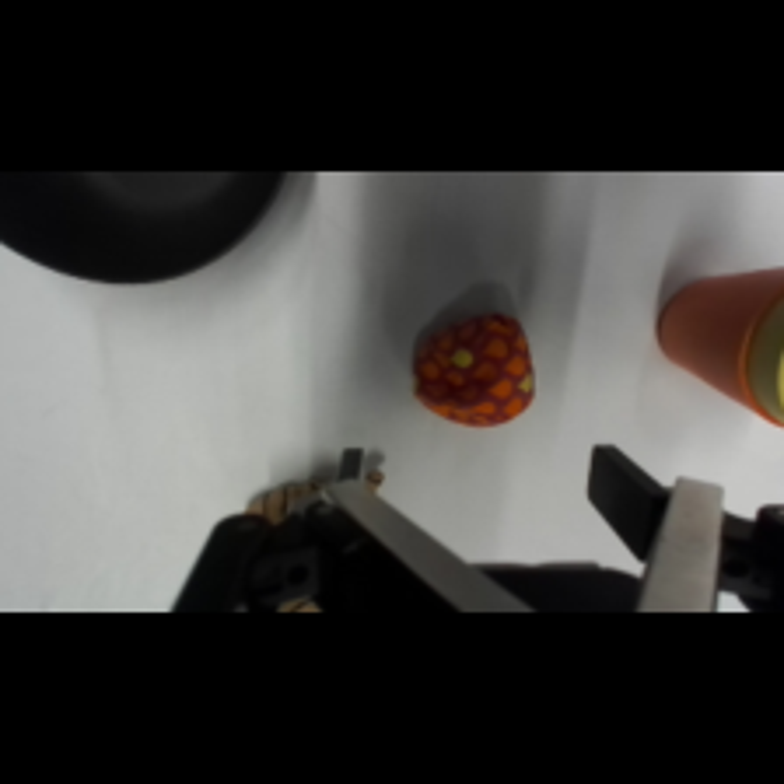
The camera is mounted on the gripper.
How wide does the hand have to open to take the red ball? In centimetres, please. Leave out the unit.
7
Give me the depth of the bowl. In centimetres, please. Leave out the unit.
24
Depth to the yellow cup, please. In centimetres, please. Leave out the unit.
21
